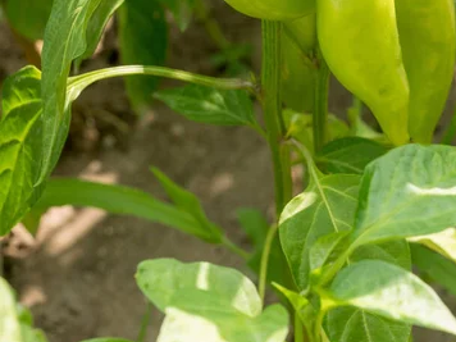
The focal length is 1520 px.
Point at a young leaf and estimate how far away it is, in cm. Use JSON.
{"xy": [83, 32], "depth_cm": 61.0}
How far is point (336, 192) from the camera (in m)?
0.647
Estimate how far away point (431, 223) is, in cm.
55.8
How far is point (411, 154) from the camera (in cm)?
58.9
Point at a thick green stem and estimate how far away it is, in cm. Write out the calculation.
Location: (274, 113)
Endpoints: (267, 21), (279, 213)
Span in pixels = √((279 - 267)² + (213 - 21)²) = 192 px
Actual span ≈ 8.8 cm
Depth = focal length × actual span / span in pixels = 1520 × 8.8 / 192 = 69.7 cm
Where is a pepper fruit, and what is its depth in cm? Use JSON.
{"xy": [354, 7], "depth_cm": 60.0}
